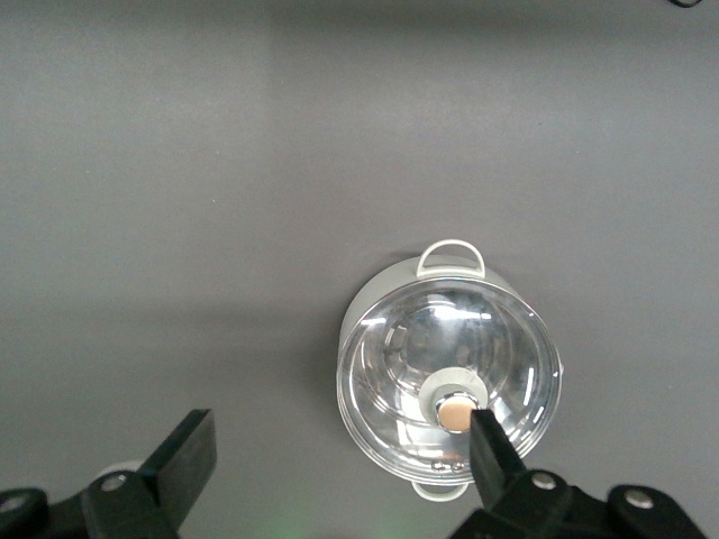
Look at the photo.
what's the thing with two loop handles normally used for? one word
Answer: Cooking
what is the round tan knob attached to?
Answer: The tan knob is on top of the clear lid.
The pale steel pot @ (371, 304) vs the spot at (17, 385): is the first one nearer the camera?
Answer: yes
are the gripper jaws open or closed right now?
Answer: open
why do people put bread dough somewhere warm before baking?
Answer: Warmth helps the yeast work so the dough rises faster.
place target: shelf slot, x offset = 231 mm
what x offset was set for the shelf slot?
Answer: The shelf slot x offset is 231 mm.
